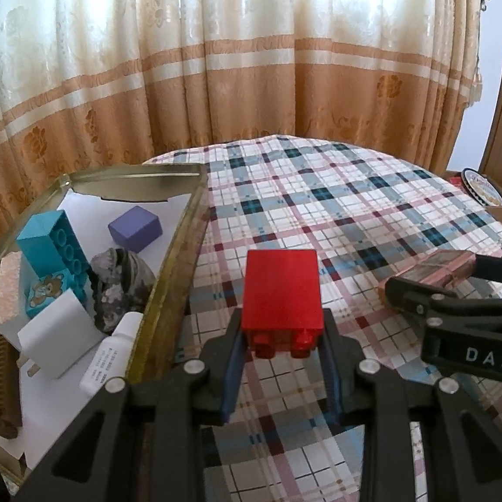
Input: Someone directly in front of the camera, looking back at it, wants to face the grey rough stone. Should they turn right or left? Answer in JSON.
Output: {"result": "right"}
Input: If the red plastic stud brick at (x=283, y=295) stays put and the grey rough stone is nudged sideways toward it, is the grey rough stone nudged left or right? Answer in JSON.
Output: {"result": "right"}
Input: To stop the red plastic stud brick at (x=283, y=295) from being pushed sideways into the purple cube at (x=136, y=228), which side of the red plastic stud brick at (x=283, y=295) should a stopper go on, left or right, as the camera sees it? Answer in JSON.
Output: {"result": "left"}
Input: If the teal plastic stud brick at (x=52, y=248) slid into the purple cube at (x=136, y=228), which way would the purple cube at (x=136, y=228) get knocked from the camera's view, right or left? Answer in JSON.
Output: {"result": "right"}
